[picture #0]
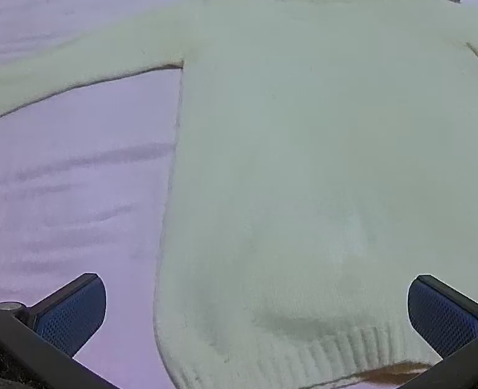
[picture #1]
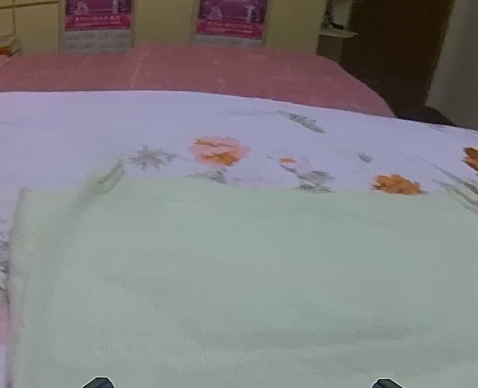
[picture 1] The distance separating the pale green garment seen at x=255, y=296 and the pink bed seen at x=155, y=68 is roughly 143.5 centimeters.
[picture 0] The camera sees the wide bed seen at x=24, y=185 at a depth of 41.4 centimeters.
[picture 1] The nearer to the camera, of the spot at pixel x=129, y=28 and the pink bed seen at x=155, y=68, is the pink bed seen at x=155, y=68.
